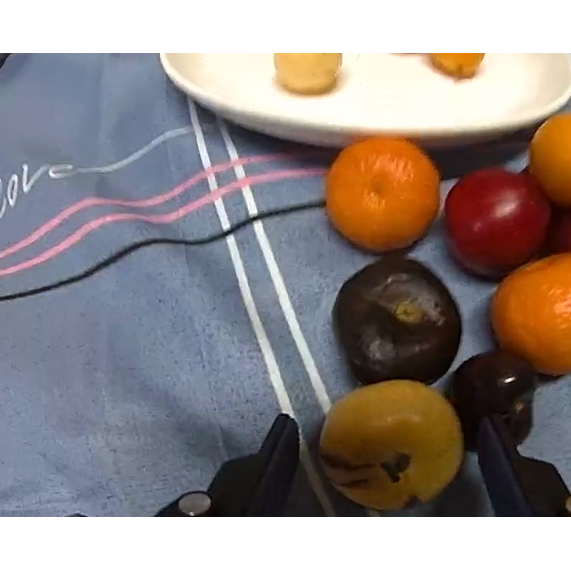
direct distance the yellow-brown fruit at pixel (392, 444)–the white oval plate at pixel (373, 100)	181 mm.
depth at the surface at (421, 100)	212 mm.
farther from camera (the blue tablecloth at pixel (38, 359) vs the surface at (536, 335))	The blue tablecloth at pixel (38, 359).
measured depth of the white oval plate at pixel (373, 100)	214 mm.
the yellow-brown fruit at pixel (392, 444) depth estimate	102 mm.
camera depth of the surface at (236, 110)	172 mm.
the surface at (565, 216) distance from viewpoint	137 mm.
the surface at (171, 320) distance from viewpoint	162 mm.
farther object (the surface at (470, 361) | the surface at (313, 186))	The surface at (313, 186).
